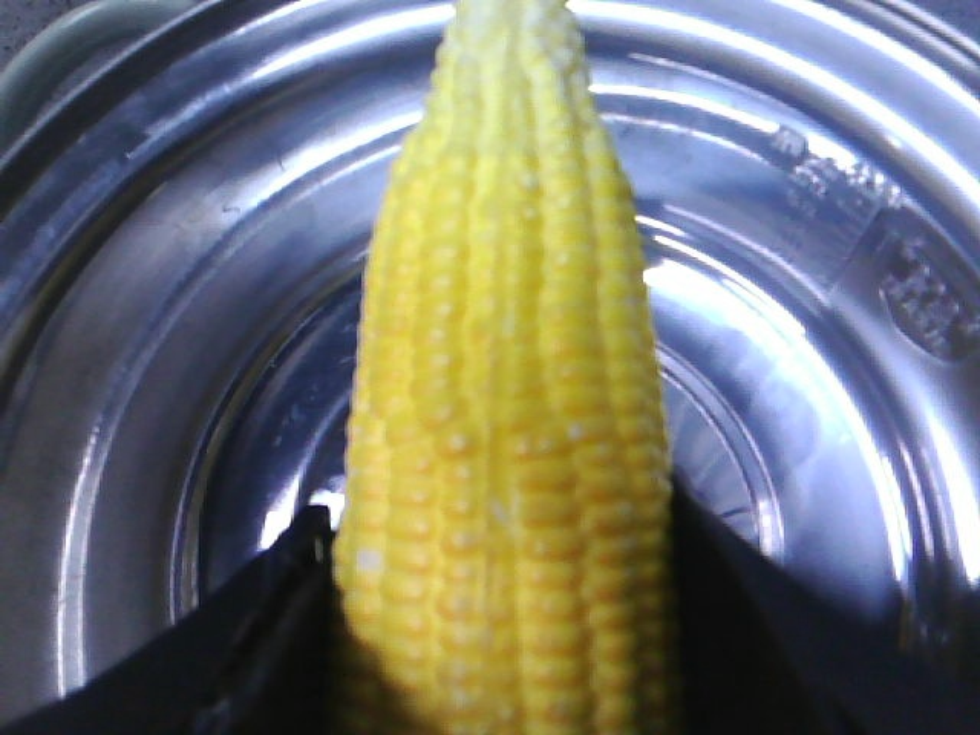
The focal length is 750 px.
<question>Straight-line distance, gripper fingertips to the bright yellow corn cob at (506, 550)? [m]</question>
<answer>It measures 0.032m.</answer>
